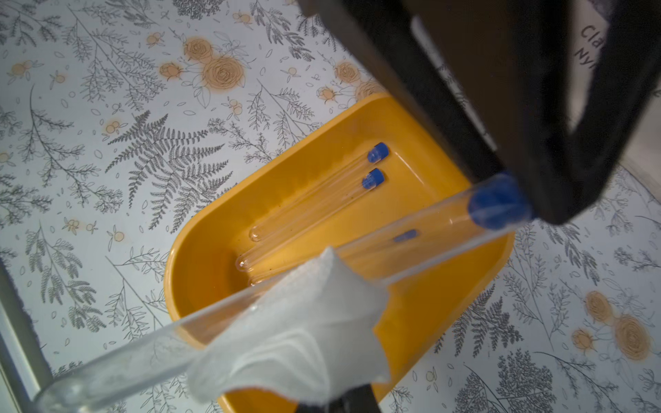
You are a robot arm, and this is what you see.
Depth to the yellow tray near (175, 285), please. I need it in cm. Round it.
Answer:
The yellow tray near (175, 285) sits about 15 centimeters away.
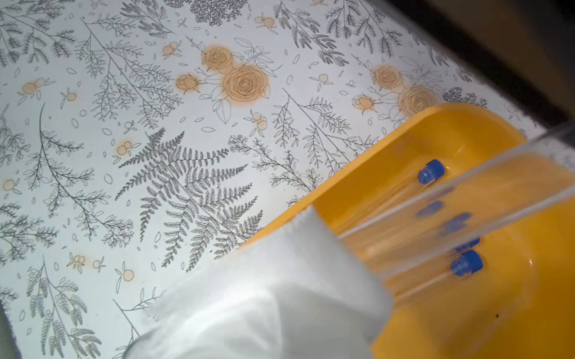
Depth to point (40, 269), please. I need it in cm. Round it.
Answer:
Point (40, 269) sits about 25 centimeters away.
